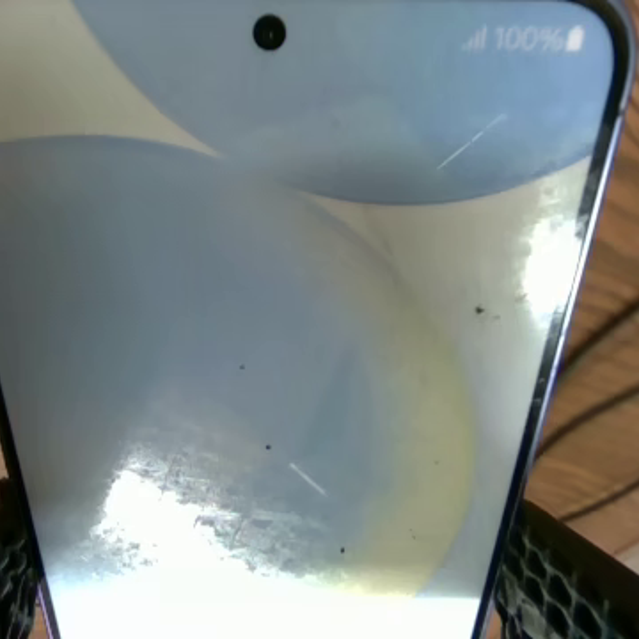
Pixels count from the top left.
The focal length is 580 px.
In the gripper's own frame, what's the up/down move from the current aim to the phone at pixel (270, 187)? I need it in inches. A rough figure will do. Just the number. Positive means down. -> -2
